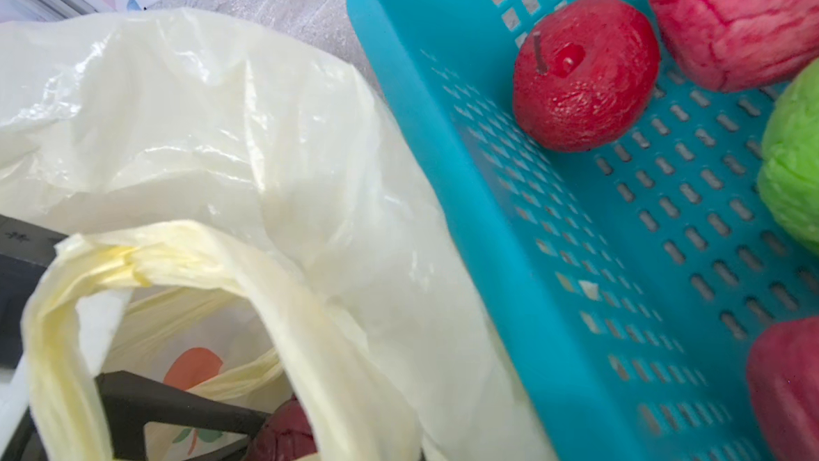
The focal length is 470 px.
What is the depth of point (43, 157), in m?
0.17
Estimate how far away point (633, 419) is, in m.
0.10
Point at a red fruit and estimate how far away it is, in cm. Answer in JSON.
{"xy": [586, 65], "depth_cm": 18.3}
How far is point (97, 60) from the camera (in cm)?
15.0
